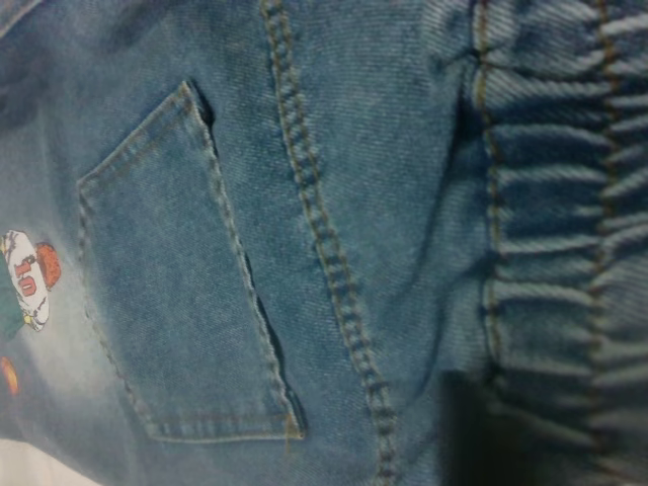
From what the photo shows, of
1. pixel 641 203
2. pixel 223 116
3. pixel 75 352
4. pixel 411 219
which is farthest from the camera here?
pixel 75 352

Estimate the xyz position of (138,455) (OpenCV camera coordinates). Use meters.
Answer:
(-0.086, 0.098, 0.295)

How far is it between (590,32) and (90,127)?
8.02 inches

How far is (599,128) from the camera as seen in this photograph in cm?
10.7

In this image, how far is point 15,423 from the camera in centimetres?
44.5

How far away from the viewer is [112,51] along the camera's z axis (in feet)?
0.73

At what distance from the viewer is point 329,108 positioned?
0.505 feet

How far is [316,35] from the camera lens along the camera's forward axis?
152 mm

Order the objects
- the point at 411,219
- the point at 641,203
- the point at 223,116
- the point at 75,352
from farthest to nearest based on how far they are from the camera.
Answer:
the point at 75,352 > the point at 223,116 > the point at 411,219 > the point at 641,203

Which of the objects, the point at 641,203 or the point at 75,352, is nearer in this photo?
the point at 641,203

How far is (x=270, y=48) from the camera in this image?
0.17 m

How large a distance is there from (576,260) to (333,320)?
0.07 meters

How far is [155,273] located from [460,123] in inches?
6.02

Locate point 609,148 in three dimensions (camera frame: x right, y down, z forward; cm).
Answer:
(5.0, -1.7, 10.7)

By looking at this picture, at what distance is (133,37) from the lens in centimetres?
21.2

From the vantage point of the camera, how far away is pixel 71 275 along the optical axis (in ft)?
1.00

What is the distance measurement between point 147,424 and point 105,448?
6.3cm

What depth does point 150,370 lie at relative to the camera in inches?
10.39

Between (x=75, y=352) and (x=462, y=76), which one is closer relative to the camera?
(x=462, y=76)

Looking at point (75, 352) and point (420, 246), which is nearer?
point (420, 246)

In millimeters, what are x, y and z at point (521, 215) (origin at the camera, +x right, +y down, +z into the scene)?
(39, -6, 120)

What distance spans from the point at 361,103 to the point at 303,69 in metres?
0.02

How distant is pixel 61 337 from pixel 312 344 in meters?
0.21
